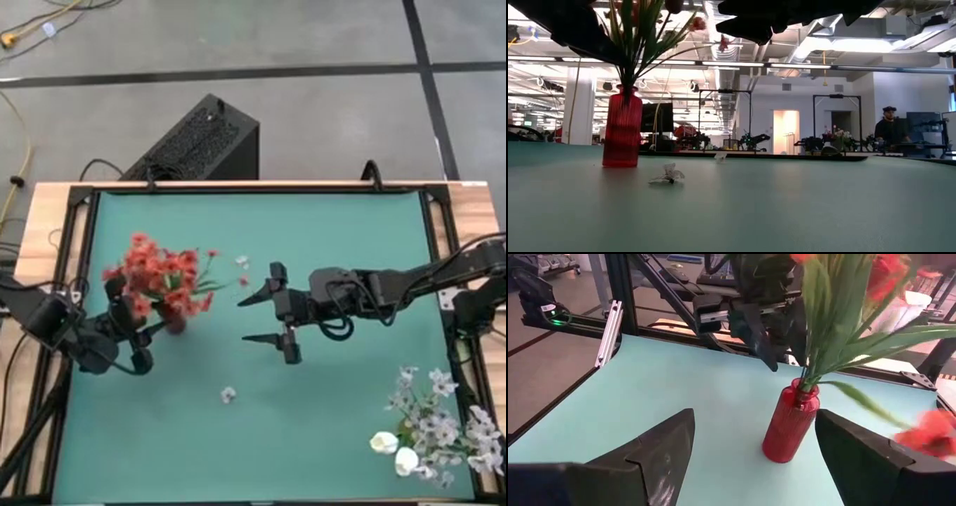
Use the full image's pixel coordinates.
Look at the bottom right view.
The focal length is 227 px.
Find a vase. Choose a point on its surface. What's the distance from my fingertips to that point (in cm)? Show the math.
Where the fingertips would meet: pixel (757, 419), depth ≈ 10.9 cm
Vase: pixel (789, 422), depth ≈ 29.1 cm
Ahead = object depth - fingertip depth = 29.1 - 10.9 = 18.2 cm
Right of the fingertips ≈ 5.9 cm
Down from the fingertips ≈ 3.5 cm
Distance = √(ahead² + right² + down²) = √(18.2² + 5.9² + 3.5²) = 19.4 cm
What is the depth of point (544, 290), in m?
0.545
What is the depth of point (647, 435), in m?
0.075
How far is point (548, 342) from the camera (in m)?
2.005
